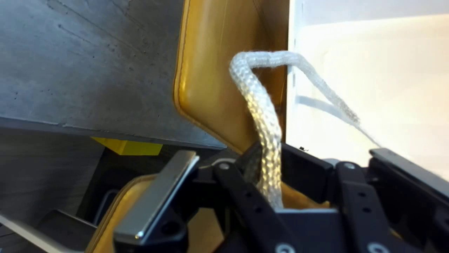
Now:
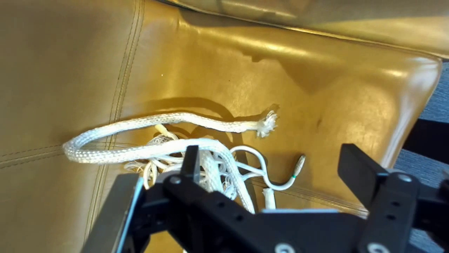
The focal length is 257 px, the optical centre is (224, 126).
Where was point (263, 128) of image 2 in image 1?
out of view
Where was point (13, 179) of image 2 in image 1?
out of view
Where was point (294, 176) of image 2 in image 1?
out of view
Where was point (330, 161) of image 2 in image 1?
out of view
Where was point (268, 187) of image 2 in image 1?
out of view
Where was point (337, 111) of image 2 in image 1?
out of view
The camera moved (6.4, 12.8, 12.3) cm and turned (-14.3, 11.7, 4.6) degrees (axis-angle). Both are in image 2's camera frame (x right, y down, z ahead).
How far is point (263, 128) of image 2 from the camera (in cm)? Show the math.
In image 1: out of view, so can't triangulate
Depth by eye ~ 36.3 cm
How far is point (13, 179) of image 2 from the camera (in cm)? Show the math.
In image 1: out of view, so can't triangulate
Depth by eye ~ 26.3 cm
